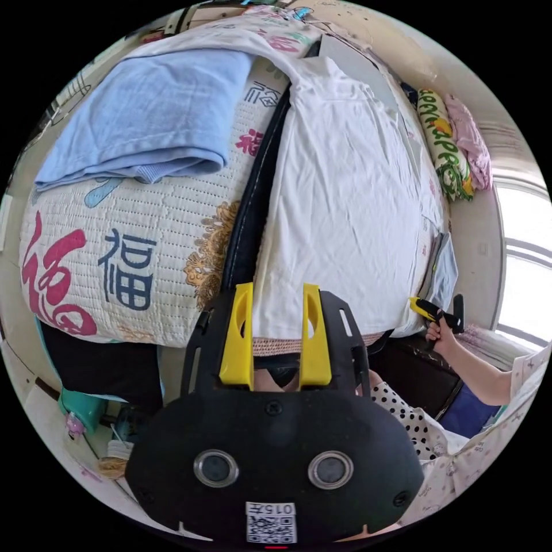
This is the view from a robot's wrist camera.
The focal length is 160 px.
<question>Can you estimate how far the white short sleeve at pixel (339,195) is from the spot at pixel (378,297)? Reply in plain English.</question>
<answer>268mm or so.</answer>
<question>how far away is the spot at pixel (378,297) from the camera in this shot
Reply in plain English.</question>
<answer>Looks like 372mm.</answer>
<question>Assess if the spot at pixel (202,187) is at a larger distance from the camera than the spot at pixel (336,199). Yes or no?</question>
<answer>No.</answer>
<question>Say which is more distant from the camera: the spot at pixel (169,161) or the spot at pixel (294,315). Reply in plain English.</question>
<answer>The spot at pixel (294,315) is the more distant one.</answer>
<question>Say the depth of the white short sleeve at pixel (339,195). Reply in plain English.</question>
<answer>It's 261mm away.</answer>
